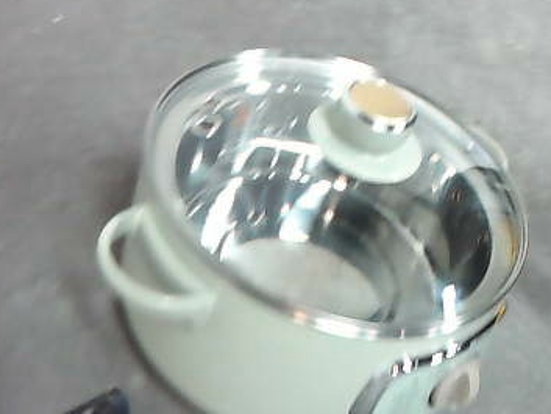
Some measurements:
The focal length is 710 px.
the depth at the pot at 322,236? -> ~55.5 cm
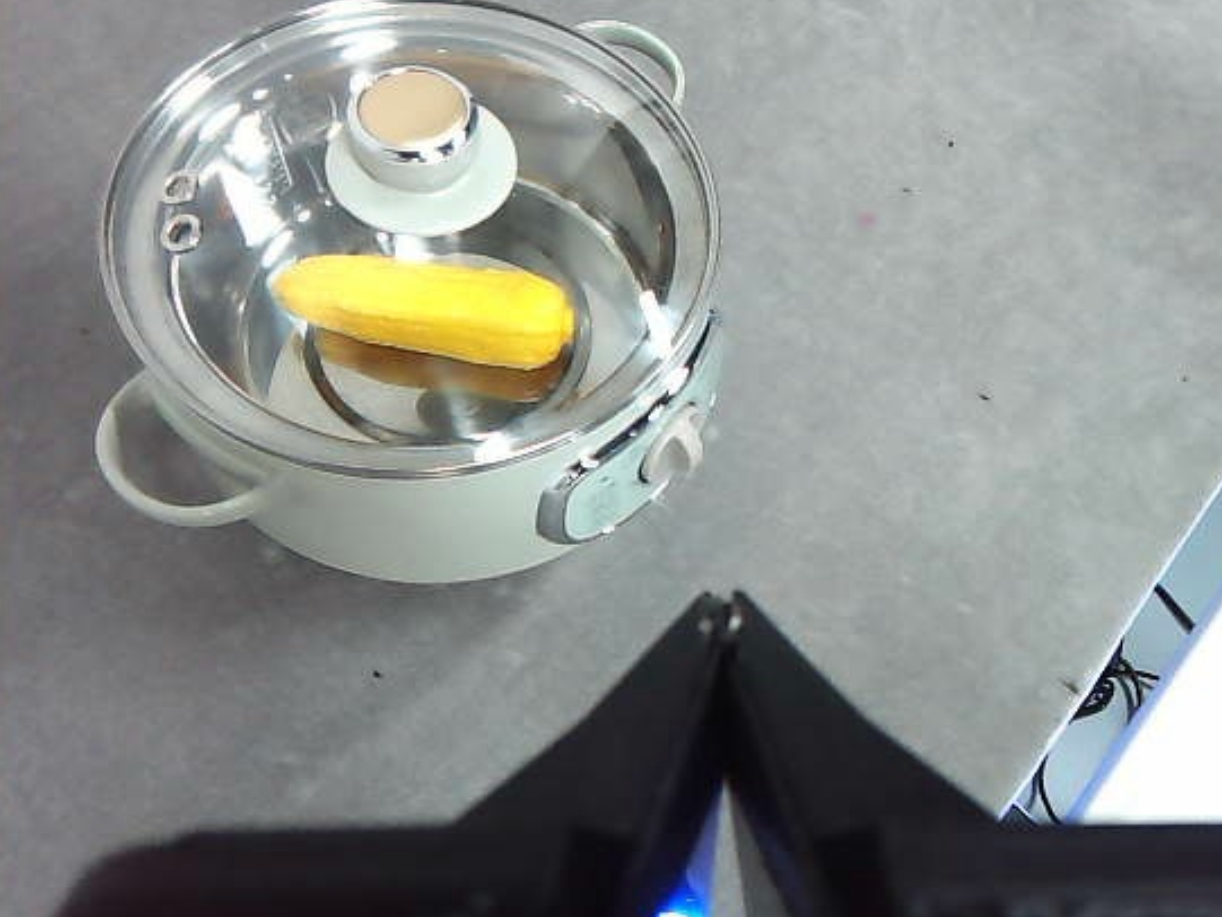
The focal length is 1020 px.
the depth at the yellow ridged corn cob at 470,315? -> ~44.9 cm
